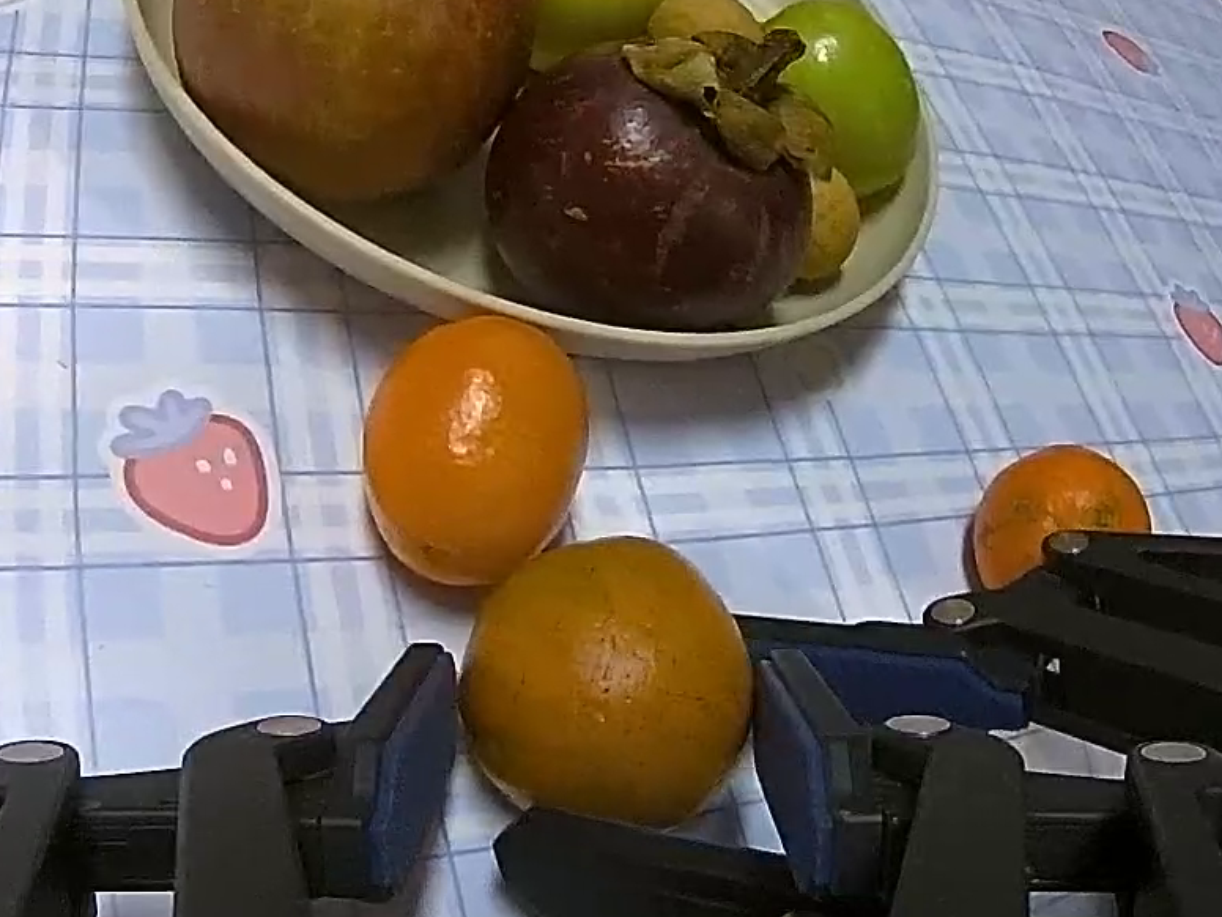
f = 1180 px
- Hey, how wide's the thing seen at (476, 446)? A rough figure will do.
- 3 cm
- Report the depth value at the cream plate seen at (337, 237). A rough figure will do.
- 18 cm
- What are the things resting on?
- They are on a table covered with a blue and white checked cloth.
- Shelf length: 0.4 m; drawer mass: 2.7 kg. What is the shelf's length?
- The shelf's length is given as 0.4 m.
- Find the depth of the apple seen at (350, 25). A rough figure will do.
- 18 cm
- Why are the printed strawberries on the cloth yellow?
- The printed strawberries are not yellow; they are pinkish red.
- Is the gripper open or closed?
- Partly open, around a fruit
